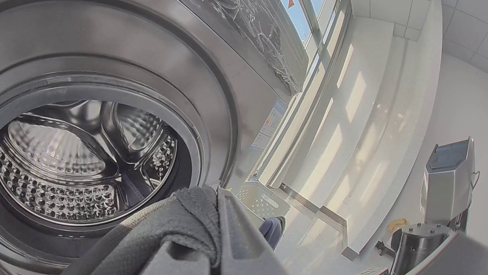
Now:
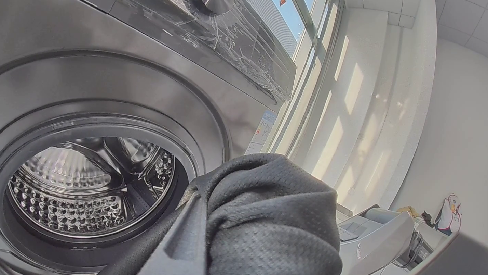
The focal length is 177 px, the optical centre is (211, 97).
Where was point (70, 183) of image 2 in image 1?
[62, 167]
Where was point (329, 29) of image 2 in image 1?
[335, 36]
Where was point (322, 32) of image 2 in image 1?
[327, 38]
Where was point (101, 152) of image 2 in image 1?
[98, 136]
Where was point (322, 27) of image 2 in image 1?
[327, 34]
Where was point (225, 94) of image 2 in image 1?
[240, 73]
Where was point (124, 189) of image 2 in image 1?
[118, 178]
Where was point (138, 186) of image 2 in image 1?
[133, 176]
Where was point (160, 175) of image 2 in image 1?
[157, 166]
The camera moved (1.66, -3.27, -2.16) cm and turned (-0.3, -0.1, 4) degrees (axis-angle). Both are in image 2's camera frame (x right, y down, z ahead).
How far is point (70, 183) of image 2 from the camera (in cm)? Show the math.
In image 1: (62, 167)
Lens distortion: too large to triangulate
Depth by eye: about 39.6 cm
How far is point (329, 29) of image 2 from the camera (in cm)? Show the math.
In image 1: (335, 36)
Lens distortion: too large to triangulate
Depth by eye: about 209.5 cm
